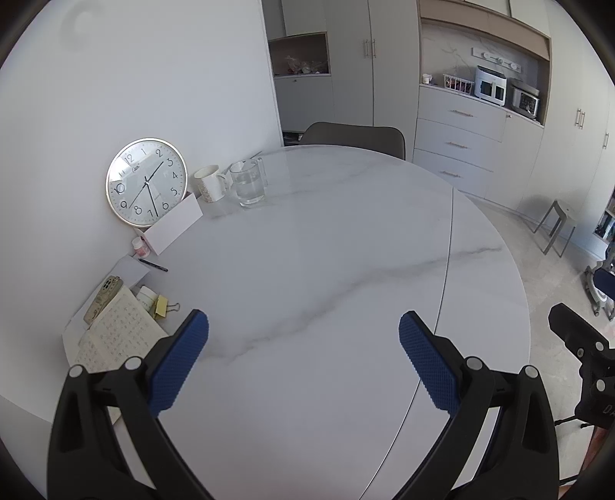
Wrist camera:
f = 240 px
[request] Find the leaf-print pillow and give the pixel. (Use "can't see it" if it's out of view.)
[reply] can't see it
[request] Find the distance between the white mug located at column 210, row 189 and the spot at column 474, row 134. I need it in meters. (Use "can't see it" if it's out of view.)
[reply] About 1.964 m
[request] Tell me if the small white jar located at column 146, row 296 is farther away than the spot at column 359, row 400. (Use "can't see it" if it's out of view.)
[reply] Yes
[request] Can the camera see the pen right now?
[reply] Yes
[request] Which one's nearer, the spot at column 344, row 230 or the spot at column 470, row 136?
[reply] The spot at column 344, row 230
